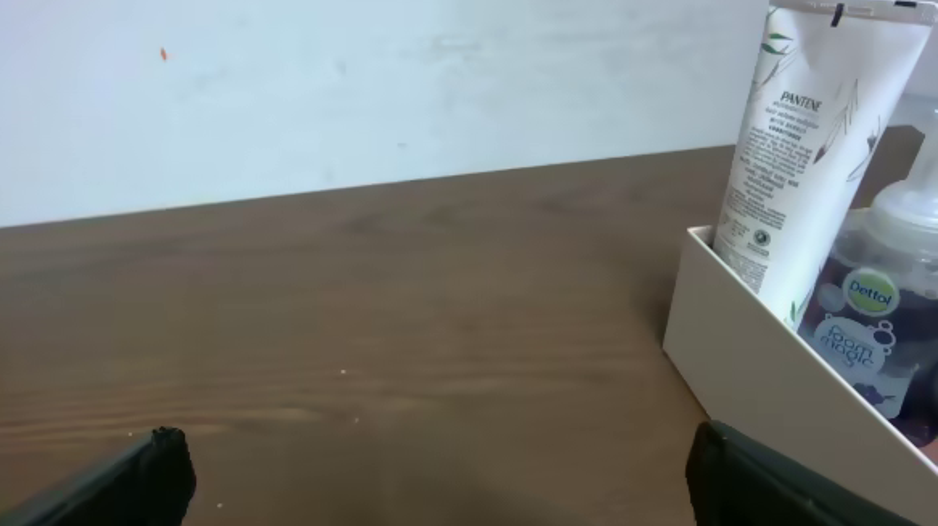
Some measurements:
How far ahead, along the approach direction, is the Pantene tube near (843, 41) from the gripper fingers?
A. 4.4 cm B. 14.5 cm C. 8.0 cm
B
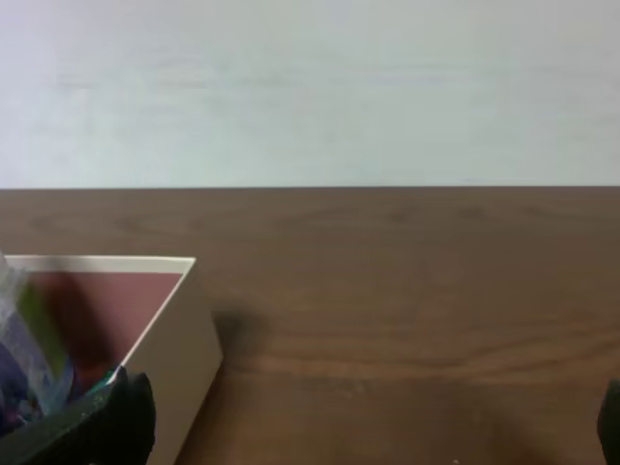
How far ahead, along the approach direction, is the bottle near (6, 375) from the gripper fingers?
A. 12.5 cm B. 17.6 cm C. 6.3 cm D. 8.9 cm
A
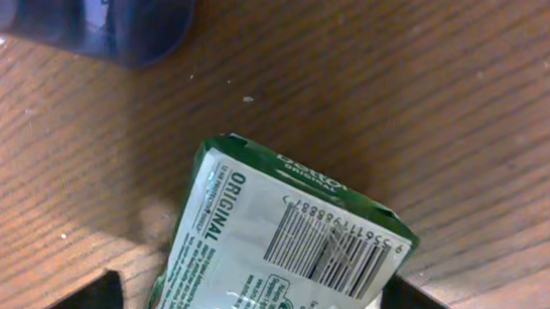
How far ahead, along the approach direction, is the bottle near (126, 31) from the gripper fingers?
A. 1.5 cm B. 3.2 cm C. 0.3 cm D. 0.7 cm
B
